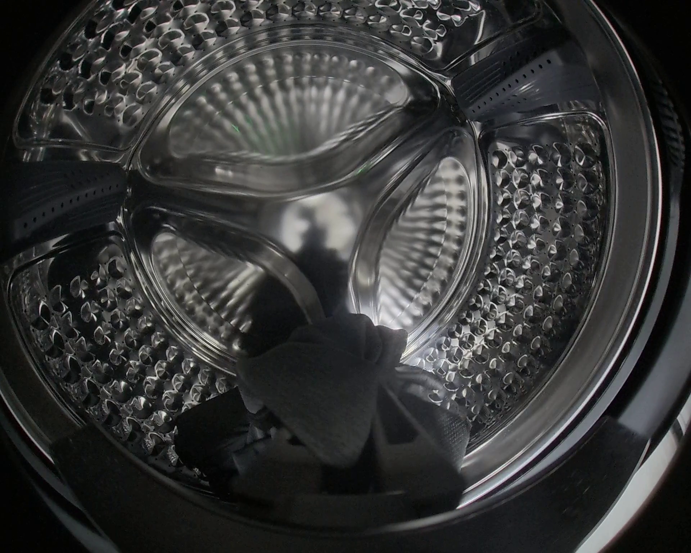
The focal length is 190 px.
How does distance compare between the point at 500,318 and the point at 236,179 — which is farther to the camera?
the point at 500,318

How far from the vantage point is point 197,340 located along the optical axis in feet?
0.712

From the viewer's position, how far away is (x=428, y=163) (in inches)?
7.91

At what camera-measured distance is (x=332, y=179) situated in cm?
17.2

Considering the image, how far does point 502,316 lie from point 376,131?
10.71 inches

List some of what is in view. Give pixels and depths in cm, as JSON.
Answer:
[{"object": "drum", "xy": [288, 121], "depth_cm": 15.3}]

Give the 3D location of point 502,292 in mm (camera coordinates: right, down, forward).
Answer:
(212, 23, 205)

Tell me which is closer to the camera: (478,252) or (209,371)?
(209,371)

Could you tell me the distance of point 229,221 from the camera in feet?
0.559

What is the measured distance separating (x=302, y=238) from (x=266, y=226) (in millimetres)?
39

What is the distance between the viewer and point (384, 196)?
0.627ft

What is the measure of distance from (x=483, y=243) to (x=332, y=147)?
0.824 feet

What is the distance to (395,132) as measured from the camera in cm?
17.5

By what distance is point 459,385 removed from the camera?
20.1 cm

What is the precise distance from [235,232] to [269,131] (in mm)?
111

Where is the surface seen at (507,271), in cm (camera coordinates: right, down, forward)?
(21.8, -0.6, 20.2)

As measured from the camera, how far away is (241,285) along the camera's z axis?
22.1 centimetres

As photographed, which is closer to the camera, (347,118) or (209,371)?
(347,118)
